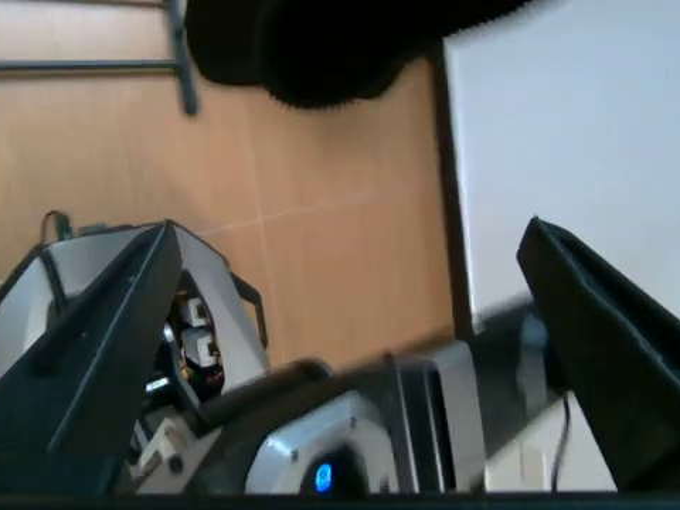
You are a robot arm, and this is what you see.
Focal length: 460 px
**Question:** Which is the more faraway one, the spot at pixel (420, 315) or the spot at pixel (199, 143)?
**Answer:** The spot at pixel (420, 315).

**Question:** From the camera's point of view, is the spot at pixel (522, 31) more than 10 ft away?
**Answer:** No.

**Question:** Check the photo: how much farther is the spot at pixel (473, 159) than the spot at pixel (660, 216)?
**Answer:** Approx. 1.2 ft.

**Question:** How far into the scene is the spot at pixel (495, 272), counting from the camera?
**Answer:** Approx. 5.9 ft.

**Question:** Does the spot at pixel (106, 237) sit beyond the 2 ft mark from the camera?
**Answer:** Yes.

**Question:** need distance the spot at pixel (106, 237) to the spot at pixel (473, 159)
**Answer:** Approx. 4.3 ft.

